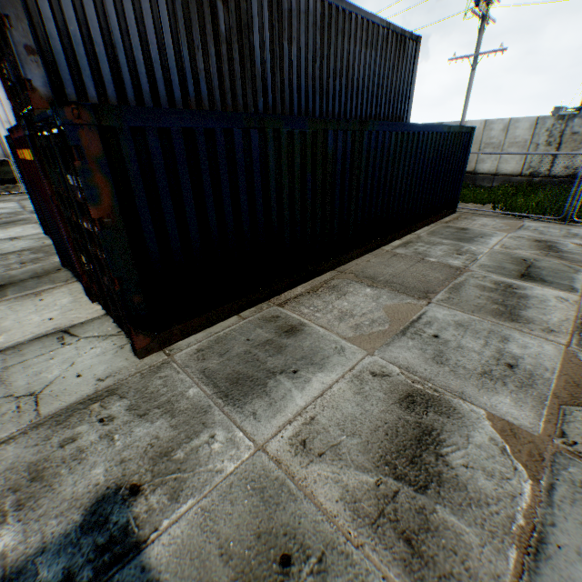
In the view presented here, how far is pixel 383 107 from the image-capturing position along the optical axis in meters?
10.4

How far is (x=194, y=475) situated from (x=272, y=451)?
718 mm

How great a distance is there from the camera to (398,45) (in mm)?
9953

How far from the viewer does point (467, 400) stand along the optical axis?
3270mm

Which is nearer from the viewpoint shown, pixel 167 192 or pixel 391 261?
pixel 167 192

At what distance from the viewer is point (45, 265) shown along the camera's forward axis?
7.41 meters

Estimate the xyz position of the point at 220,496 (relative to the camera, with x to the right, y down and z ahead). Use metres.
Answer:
(-0.59, 1.72, 2.43)

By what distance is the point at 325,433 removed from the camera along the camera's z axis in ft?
9.65

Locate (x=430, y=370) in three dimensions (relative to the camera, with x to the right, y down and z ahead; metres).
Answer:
(1.78, 1.01, 3.71)

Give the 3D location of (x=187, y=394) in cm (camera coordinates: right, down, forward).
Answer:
(-122, 122, 345)

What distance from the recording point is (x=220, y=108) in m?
6.32

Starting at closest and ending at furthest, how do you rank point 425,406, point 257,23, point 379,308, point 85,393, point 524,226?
point 425,406 < point 85,393 < point 379,308 < point 257,23 < point 524,226

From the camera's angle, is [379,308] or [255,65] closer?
[379,308]

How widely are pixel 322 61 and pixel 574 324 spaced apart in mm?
8335

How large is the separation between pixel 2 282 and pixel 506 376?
9644 mm

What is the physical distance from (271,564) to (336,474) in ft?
2.67

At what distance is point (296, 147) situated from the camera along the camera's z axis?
16.0 ft

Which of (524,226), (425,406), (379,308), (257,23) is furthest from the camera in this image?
(524,226)

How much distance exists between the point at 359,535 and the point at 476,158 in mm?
21417

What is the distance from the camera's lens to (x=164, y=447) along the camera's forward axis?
2838 mm

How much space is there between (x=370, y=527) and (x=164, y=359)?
3.09 m

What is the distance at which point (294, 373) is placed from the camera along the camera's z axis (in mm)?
3719

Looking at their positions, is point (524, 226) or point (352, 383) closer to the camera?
point (352, 383)
